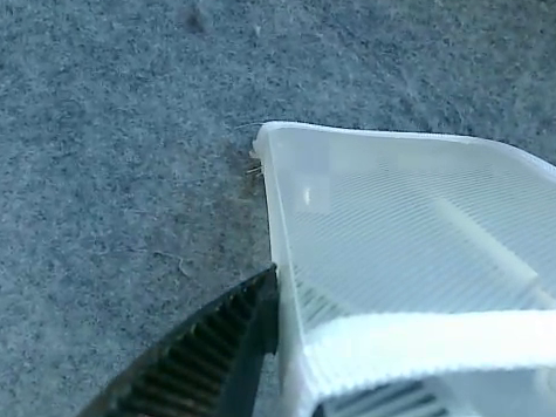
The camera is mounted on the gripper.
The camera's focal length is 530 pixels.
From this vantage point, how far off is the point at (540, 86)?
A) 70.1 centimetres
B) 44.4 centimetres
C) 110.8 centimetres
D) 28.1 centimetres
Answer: D
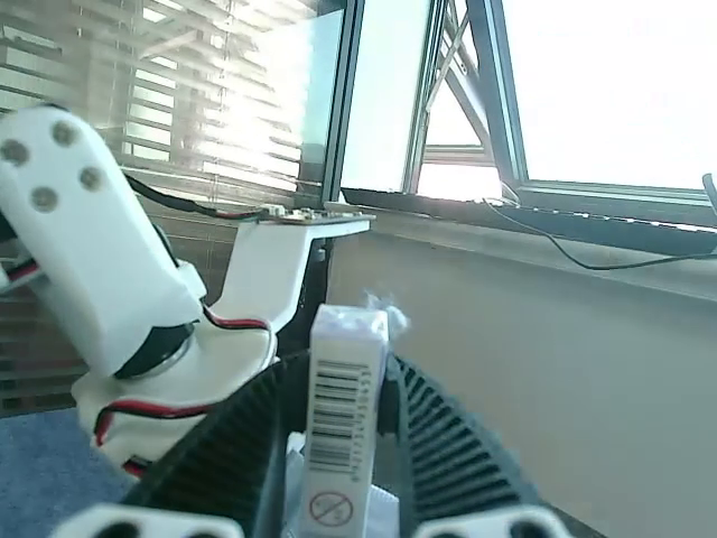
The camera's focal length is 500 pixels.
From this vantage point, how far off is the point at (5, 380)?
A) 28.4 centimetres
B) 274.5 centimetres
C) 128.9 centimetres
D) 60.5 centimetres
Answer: D
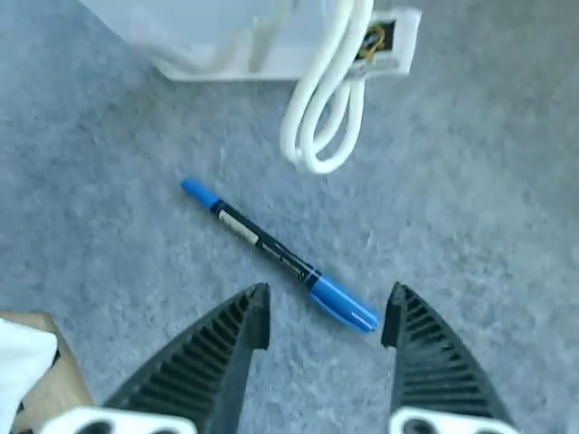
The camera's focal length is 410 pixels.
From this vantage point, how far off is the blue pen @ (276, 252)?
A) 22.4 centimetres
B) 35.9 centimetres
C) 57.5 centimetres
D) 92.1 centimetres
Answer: A
